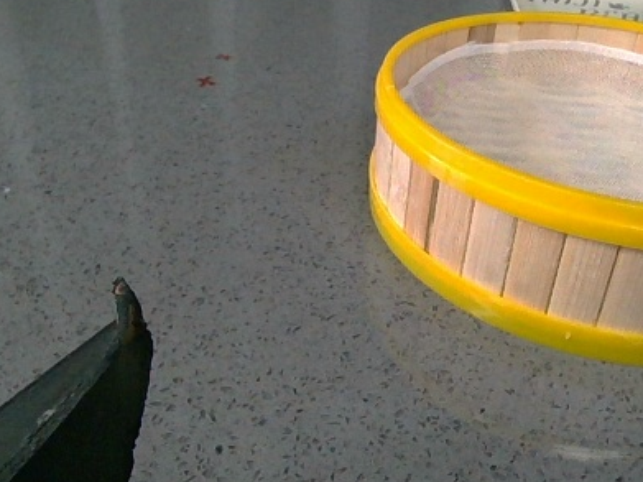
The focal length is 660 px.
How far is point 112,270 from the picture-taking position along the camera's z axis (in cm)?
28.2

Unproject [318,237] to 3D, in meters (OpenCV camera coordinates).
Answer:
(-0.001, -0.002, 0.304)

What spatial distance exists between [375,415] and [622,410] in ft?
0.279

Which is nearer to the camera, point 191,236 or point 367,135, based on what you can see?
point 191,236

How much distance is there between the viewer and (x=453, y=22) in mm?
360

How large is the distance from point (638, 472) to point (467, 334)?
75 millimetres

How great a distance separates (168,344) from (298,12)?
430mm

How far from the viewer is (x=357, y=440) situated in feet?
0.701

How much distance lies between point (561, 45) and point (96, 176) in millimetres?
276

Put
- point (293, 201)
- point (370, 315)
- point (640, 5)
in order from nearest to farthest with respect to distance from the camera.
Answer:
point (370, 315), point (293, 201), point (640, 5)

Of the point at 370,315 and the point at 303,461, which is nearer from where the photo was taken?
the point at 303,461

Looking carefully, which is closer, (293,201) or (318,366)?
(318,366)

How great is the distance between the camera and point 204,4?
61.2 cm

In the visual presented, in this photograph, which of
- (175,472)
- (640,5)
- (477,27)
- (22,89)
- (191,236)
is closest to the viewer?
(175,472)

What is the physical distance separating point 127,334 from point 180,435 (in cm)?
13.4

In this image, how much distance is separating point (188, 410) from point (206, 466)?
0.023 meters

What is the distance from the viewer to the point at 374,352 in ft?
0.803

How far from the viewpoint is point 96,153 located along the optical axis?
36.5 centimetres

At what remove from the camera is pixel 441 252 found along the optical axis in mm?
259

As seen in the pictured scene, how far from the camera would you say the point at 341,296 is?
0.887ft

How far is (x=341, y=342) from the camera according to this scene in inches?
9.79

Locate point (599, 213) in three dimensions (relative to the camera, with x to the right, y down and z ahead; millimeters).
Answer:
(91, -9, 210)

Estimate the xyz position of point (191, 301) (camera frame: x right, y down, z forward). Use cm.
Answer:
(-5.1, 2.4, 26.7)
